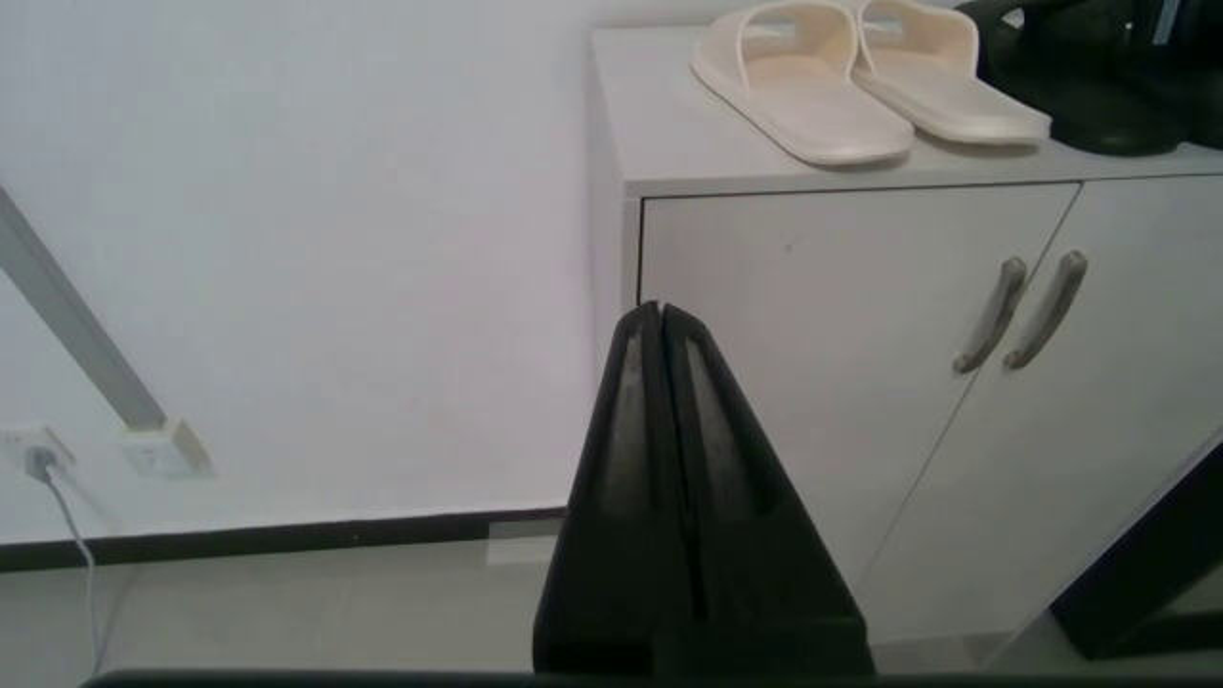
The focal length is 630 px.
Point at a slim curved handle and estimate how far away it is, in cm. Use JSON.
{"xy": [1072, 268], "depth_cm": 33.8}
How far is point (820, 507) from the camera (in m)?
0.483
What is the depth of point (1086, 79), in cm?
34.9
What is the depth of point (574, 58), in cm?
49.3
